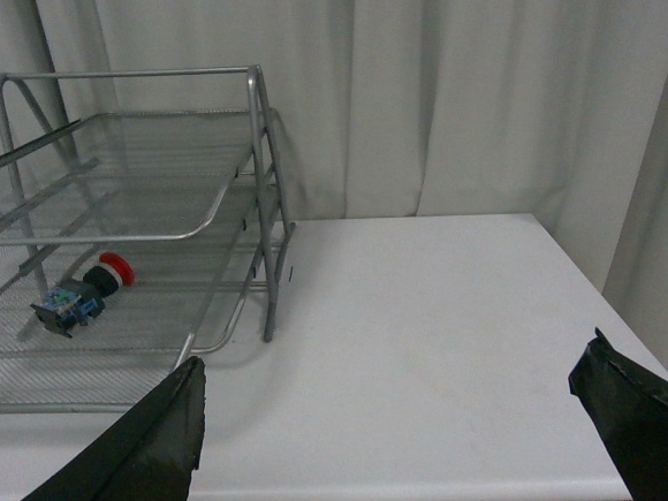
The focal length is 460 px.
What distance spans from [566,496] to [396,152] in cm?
48.6

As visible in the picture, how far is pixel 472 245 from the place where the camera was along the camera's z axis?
2.175 ft

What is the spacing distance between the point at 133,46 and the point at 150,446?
2.125ft

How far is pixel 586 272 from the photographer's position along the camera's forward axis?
734 millimetres

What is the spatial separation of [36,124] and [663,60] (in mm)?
842

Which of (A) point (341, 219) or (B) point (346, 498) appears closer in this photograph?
(B) point (346, 498)

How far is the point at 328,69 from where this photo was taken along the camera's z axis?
0.622m

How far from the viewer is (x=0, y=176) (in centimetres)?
50.9

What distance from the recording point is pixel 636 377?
0.271 feet

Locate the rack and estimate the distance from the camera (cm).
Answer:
(270, 273), 53.5 cm

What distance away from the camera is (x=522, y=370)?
0.455m

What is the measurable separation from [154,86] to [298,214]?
27.8 cm

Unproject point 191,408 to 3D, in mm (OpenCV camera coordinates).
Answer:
(-28, 31, 91)

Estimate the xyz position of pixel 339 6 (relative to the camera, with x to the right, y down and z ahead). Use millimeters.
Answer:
(7, -310, 583)

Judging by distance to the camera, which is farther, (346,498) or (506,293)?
(506,293)

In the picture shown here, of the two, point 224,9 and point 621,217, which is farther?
point 621,217

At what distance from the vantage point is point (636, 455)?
0.272 feet

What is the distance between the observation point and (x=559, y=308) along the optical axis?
1.761ft
